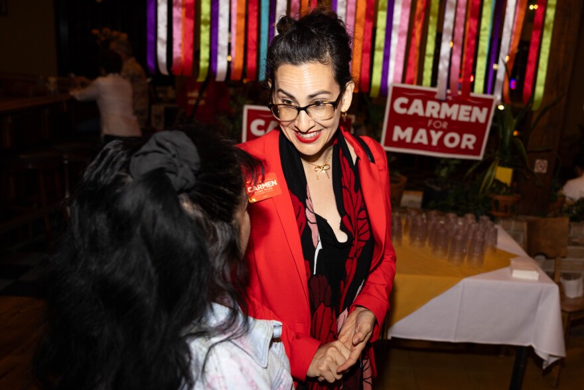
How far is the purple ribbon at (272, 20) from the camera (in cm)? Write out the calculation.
Endpoints: (272, 0), (270, 42)
Physical size ≈ 25.0 cm
Apparent size = sqrt((272 - 270)^2 + (42 - 0)^2) = 42 px
Focal length ≈ 490 px
Distance from the camera = focal length * physical size / apparent size = 490 * 25.0 / 42 = 291.7 cm
